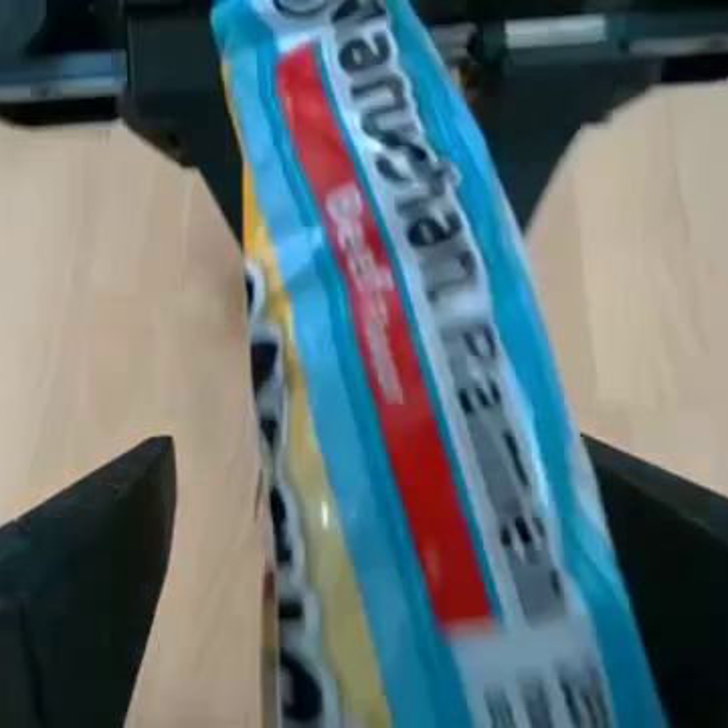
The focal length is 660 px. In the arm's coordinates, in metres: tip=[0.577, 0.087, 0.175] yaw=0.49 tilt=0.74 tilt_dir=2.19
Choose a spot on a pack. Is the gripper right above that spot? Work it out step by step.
Pack: at (401, 385)
Where the gripper would land: (363, 564)
Error right in the image ≈ 0.005 m
Error up in the image ≈ -0.001 m
Image right, in the arm's axes = (cos(yaw), sin(yaw)) = (cos(0.49), sin(0.49)) = (0.882, 0.471)
Image up, in the arm's axes = (-sin(yaw), cos(yaw)) = (-0.471, 0.882)
Move = error right × image right + error up × image up = 0.005 × (0.882, 0.471) + (-0.001) × (-0.471, 0.882) = (0.005, 0.001) m
Target = tip + move = (0.577, 0.087) + (0.005, 0.001) = (0.582, 0.088) m
Distance to move = √(0.005² + 0.001²) = 0.005 m
Lined up (within 0.02 m)? 0.005 < 0.02, so yes
